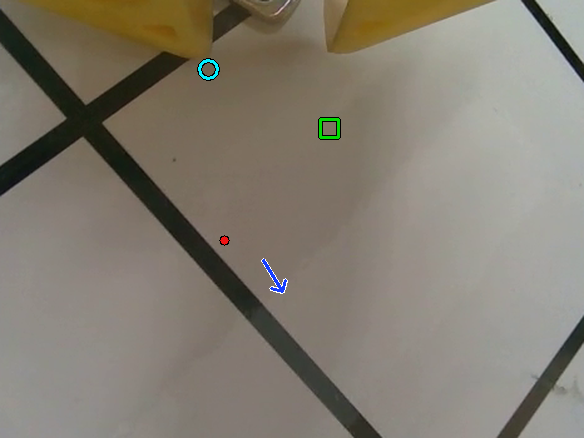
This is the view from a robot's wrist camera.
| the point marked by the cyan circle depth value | 0.092 m |
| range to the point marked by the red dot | 0.089 m |
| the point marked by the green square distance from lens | 0.099 m |
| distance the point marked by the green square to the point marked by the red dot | 0.031 m |
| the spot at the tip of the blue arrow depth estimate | 0.091 m |
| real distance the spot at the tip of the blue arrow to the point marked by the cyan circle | 0.044 m |
